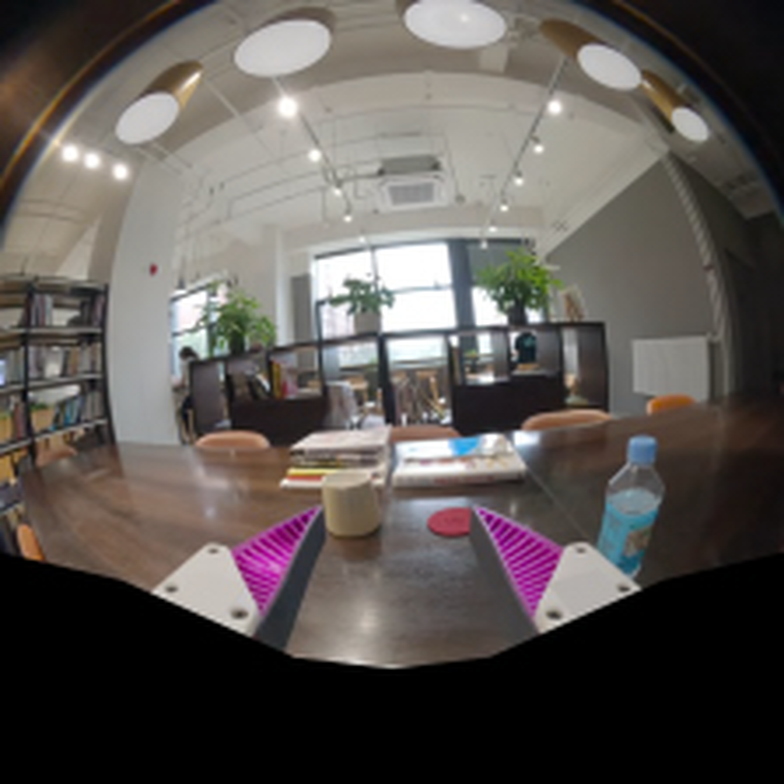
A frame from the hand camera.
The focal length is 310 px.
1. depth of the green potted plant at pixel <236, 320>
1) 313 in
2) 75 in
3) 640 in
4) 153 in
2
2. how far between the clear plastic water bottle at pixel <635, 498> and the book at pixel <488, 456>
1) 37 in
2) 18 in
2
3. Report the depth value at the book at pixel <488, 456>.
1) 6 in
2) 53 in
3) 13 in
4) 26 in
4
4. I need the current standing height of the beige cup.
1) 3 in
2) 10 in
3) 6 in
1
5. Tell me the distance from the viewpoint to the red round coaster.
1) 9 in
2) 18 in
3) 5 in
2
